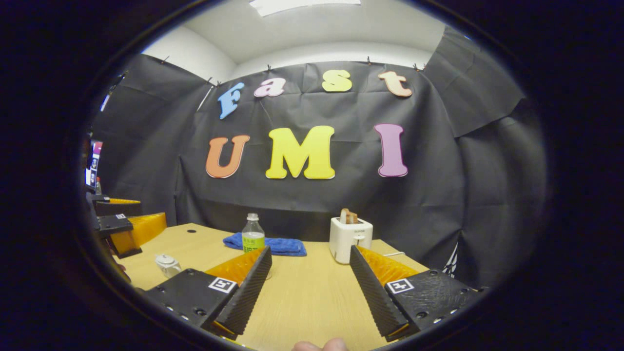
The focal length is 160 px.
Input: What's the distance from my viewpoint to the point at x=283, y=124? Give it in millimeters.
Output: 859 millimeters
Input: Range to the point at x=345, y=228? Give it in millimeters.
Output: 479 millimeters
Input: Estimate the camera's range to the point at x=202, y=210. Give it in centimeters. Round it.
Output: 83 centimeters
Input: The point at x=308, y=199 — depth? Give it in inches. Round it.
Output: 30 inches
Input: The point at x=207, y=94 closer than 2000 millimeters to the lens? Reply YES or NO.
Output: YES
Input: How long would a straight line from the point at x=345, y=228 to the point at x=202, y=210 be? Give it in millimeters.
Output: 910 millimeters
